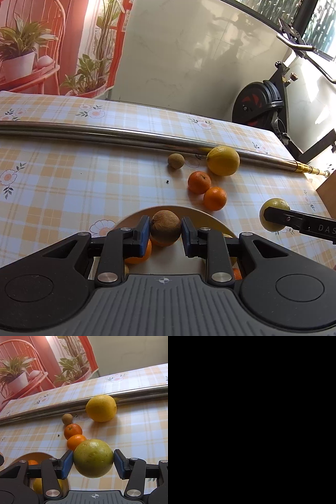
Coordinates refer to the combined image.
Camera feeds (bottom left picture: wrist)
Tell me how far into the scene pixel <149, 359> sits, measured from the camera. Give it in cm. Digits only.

118.0

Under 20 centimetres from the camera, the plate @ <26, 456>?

No.

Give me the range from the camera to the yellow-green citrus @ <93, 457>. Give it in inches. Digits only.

4.7

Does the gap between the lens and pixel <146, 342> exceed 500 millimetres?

Yes.

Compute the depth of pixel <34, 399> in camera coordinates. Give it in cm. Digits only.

53.8

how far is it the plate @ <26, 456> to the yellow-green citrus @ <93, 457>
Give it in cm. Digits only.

20.7

